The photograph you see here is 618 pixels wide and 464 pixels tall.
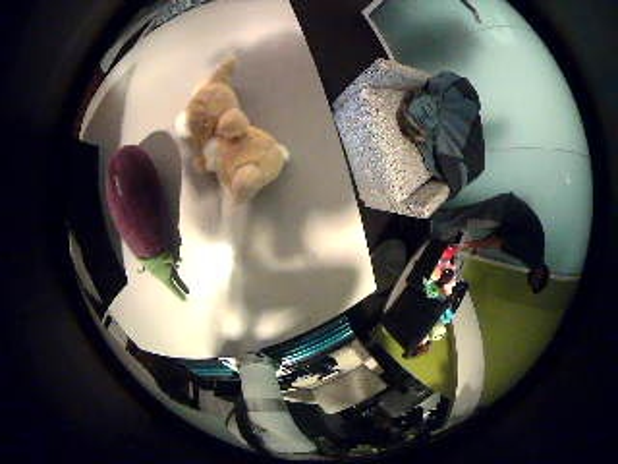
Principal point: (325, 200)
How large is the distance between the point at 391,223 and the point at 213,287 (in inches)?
57.72

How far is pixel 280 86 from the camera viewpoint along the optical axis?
174mm

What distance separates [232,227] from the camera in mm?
165

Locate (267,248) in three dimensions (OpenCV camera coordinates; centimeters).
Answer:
(-8.5, 7.0, 18.5)

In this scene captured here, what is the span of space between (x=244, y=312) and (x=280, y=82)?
361mm

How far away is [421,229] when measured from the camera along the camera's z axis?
1641 mm

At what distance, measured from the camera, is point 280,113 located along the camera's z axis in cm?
17.9

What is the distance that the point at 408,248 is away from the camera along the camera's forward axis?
154.9cm

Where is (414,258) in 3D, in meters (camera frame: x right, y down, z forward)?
(0.556, 0.393, 0.820)

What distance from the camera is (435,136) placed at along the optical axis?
2.420ft

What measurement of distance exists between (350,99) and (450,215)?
5.367 ft

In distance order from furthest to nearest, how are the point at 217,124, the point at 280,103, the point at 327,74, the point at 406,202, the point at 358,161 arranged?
the point at 327,74 → the point at 358,161 → the point at 406,202 → the point at 280,103 → the point at 217,124

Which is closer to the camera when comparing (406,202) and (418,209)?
(418,209)

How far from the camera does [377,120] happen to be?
63.9 cm

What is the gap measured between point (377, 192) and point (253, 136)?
2.760 feet

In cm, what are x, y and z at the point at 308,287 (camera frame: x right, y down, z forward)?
(-3.5, 14.6, 21.4)

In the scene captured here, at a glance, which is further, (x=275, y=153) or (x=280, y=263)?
(x=280, y=263)

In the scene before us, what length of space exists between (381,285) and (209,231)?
1696mm

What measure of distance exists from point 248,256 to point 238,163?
0.134 m

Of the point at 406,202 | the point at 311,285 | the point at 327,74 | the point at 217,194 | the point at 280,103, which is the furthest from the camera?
the point at 327,74

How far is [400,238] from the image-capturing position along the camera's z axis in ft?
4.816

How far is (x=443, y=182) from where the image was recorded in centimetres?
76.5
